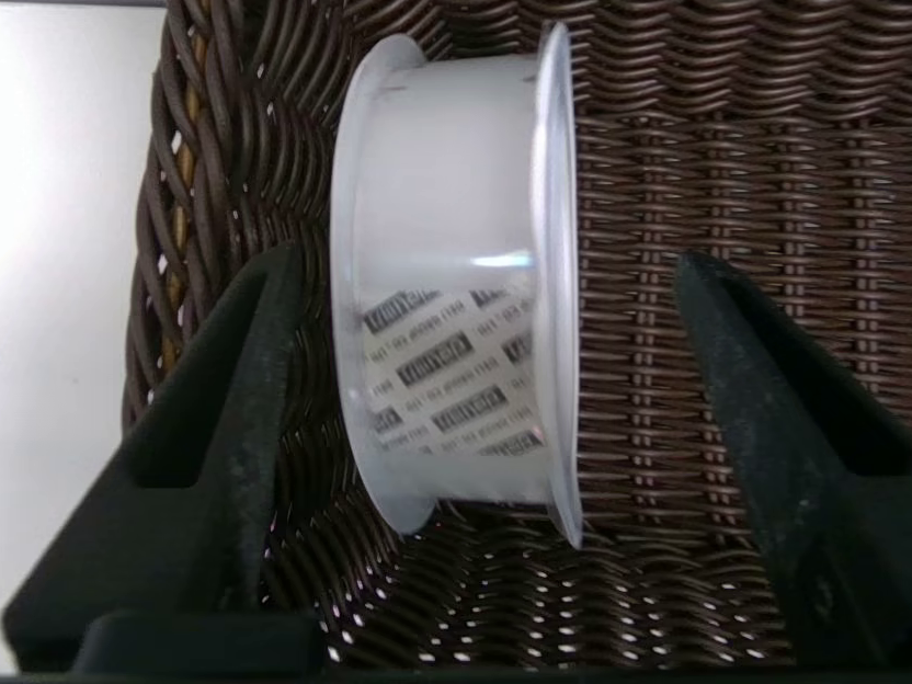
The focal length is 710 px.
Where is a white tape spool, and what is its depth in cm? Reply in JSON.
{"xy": [453, 277], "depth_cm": 11.5}
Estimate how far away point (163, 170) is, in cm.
12.9
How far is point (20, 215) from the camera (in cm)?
25.8
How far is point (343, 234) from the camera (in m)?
0.116
